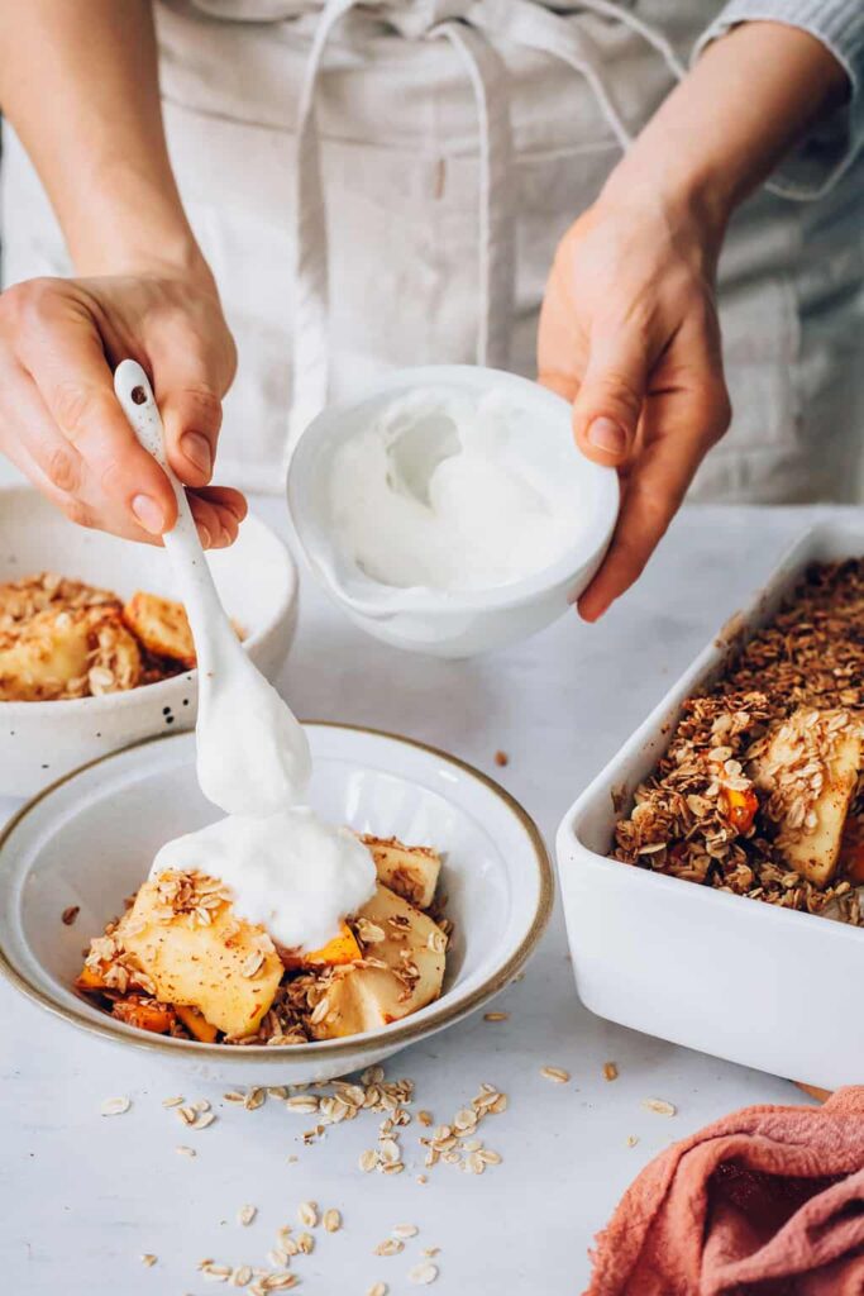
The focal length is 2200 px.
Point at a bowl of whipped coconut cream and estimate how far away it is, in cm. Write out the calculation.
Location: (450, 508)
Edges: (287, 485), (611, 532)
Size in pixels = sqrt((611 - 287)^2 + (532 - 485)^2) = 327 px
Actual size ≈ 11.7 cm
Depth = focal length * actual size / size in pixels = 2200 * 11.7 / 327 = 78.7 cm
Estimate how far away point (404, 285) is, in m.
1.068
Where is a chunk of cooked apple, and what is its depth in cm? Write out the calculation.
Location: (204, 961)
Edges: (127, 911), (271, 1004)
Size in pixels = sqrt((271 - 127)^2 + (1004 - 911)^2) = 171 px
Actual size ≈ 5.2 cm
Depth = focal length * actual size / size in pixels = 2200 * 5.2 / 171 = 66.9 cm
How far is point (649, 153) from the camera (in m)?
0.922
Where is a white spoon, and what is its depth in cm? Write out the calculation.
Location: (227, 676)
Edges: (125, 361), (270, 811)
Size in pixels = sqrt((270 - 125)^2 + (811 - 361)^2) = 473 px
Actual size ≈ 15.5 cm
Depth = focal length * actual size / size in pixels = 2200 * 15.5 / 473 = 72.1 cm
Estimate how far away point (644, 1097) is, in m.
0.681
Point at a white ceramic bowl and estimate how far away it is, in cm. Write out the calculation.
Location: (435, 605)
Edges: (290, 504), (606, 546)
Size in pixels = sqrt((606 - 290)^2 + (546 - 504)^2) = 319 px
Actual size ≈ 10.9 cm
Depth = focal length * actual size / size in pixels = 2200 * 10.9 / 319 = 75.2 cm
